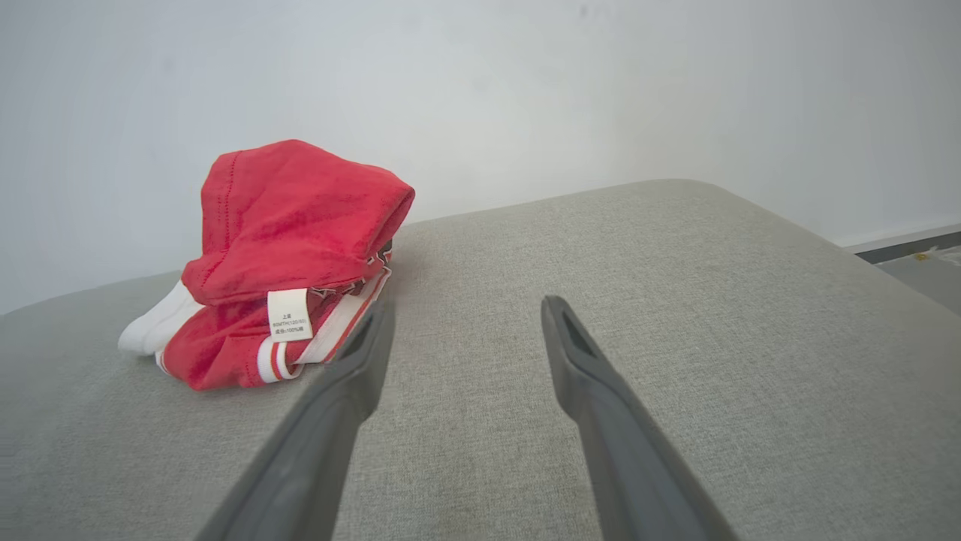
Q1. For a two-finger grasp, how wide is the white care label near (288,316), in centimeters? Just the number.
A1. 2.6

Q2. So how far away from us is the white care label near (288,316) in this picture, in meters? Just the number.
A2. 0.229

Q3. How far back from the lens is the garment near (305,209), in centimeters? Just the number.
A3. 24.9

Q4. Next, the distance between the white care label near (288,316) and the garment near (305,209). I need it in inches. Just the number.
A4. 3.0

